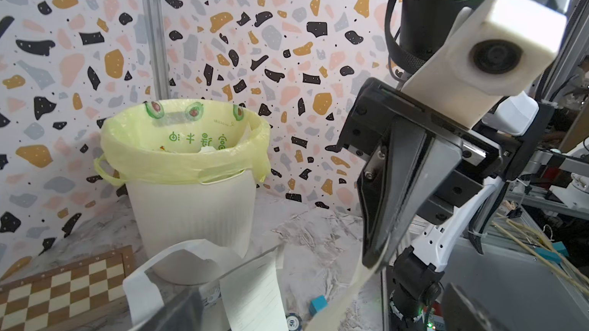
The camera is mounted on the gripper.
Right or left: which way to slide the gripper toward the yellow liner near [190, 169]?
left
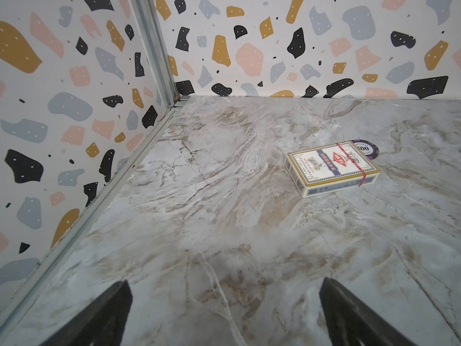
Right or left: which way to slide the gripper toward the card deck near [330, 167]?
right
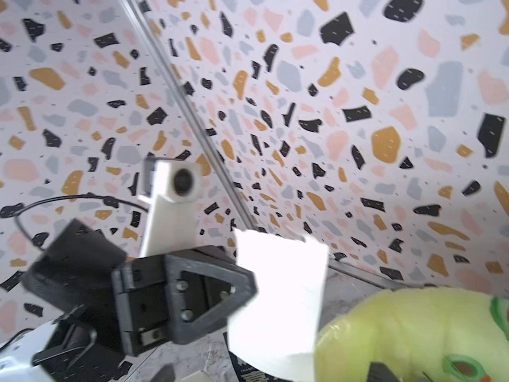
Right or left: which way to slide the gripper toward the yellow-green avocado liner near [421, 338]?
right
